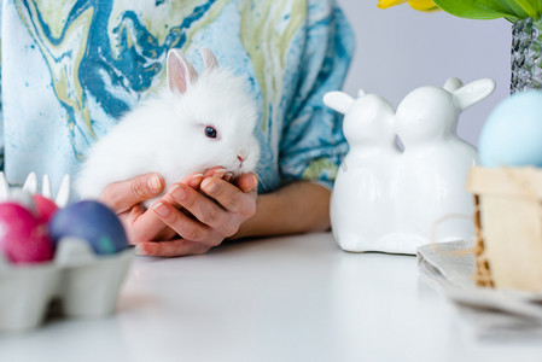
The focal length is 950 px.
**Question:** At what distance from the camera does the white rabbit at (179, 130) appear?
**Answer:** About 83.0 cm from the camera.

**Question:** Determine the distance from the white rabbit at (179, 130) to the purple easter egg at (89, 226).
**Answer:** approx 23.8 cm

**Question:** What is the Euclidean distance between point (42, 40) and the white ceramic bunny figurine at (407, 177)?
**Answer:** Just about 44.2 cm.

